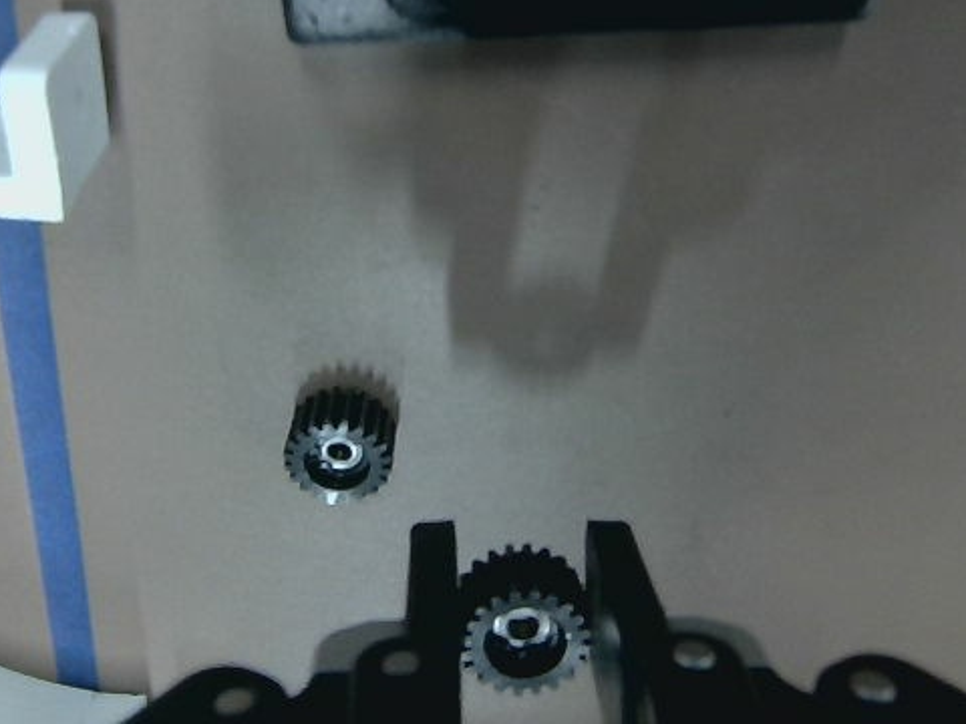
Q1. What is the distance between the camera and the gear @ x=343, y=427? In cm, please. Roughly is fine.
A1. 18 cm or so.

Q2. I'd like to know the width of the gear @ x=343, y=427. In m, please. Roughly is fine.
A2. 0.02 m or so.

